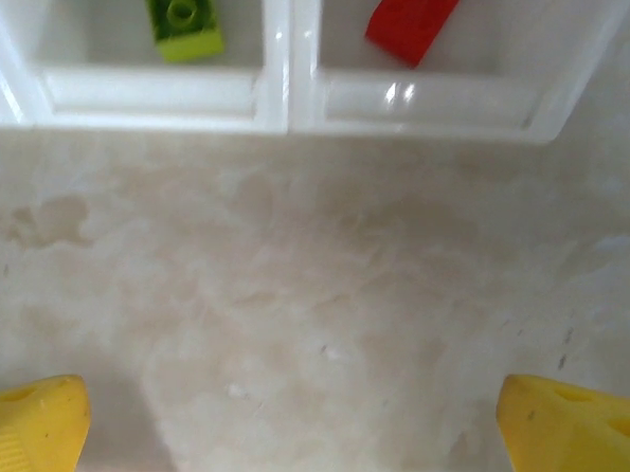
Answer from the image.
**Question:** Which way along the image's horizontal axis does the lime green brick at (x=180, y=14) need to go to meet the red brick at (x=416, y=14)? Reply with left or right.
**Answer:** right

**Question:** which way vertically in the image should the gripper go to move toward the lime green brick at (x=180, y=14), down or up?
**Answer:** up

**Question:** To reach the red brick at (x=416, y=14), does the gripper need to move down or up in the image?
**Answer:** up

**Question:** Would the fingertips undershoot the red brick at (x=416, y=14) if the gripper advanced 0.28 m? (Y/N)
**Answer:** N

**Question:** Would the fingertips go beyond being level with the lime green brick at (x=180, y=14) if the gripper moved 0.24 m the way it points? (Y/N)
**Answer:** Y

